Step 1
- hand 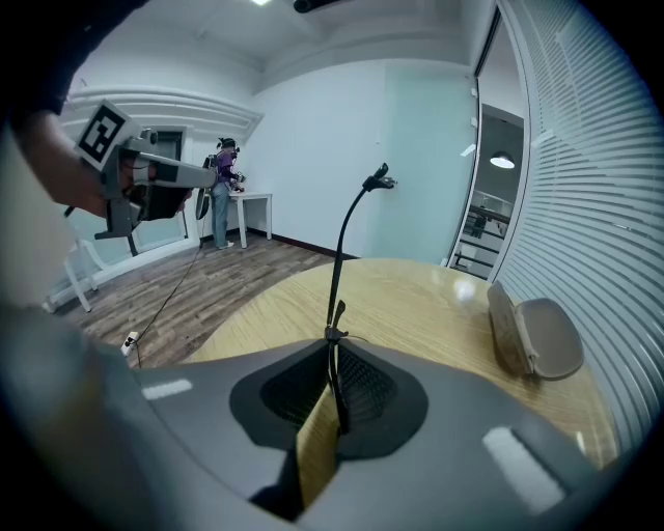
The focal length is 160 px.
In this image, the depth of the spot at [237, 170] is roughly 2.3 m.
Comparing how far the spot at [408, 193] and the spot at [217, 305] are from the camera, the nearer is the spot at [217, 305].
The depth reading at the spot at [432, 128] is 1.0 m.
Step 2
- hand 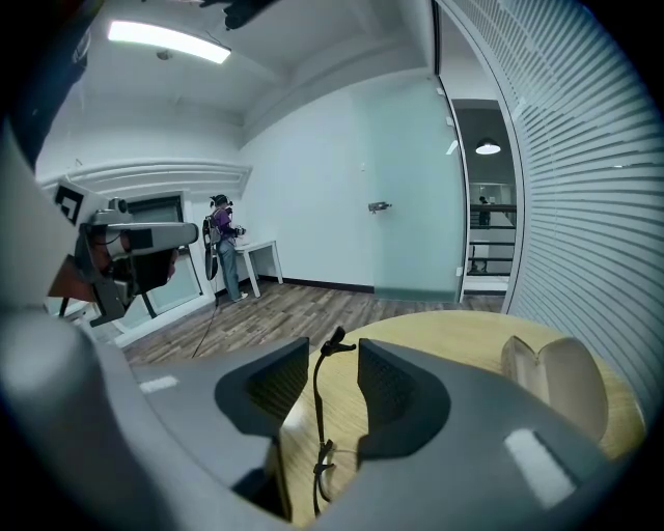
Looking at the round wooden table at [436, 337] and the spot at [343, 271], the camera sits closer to the round wooden table at [436, 337].
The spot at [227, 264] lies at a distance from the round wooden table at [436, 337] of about 2.4 m.
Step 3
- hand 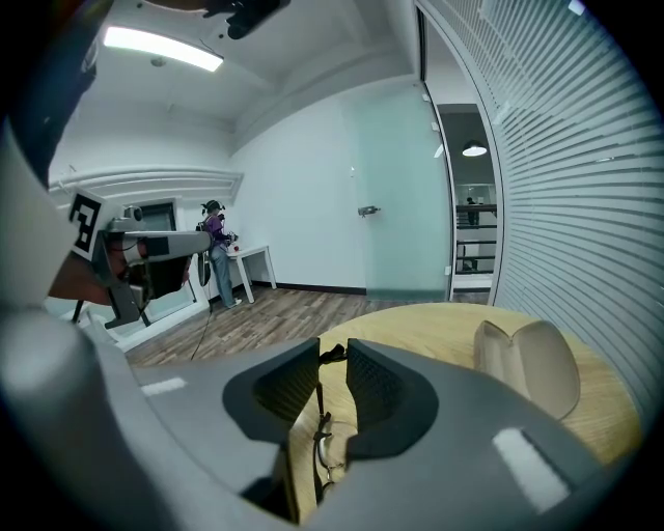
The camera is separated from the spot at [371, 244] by 1.7 m.
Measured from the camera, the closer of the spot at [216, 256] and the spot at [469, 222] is the spot at [469, 222].
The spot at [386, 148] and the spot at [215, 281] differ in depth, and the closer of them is the spot at [386, 148].
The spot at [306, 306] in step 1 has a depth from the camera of 0.2 m.
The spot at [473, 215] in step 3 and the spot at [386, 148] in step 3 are 1.2 m apart.
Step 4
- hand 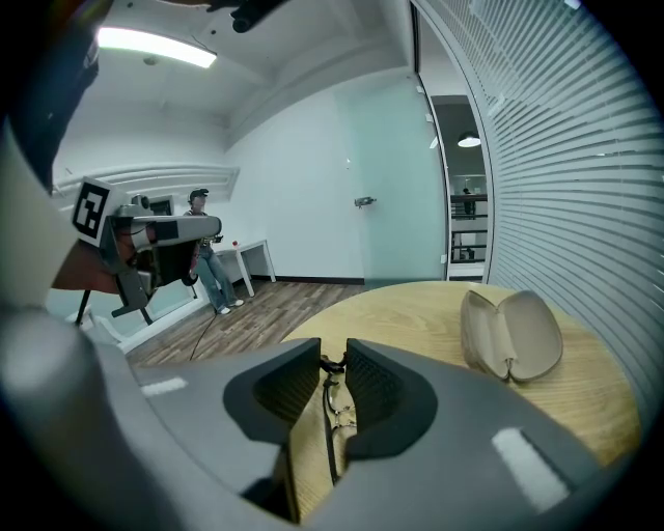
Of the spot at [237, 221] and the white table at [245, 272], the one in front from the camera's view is the white table at [245, 272].
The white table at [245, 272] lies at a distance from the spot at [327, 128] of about 2.1 m.
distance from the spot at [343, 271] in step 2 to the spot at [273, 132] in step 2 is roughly 2.3 m
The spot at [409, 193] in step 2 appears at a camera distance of 1.3 m.
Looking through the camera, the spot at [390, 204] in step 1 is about 1.5 m away.
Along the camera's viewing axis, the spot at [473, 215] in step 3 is 1.4 m out.
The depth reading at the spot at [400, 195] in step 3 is 1.4 m.
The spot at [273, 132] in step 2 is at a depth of 1.9 m.
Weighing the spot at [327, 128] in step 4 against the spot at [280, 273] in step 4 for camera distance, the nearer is the spot at [327, 128] in step 4.
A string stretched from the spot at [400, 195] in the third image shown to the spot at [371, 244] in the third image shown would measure 0.6 m.
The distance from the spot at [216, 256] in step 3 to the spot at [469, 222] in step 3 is 3.2 m.
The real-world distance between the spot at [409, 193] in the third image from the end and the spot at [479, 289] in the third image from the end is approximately 1.3 m.
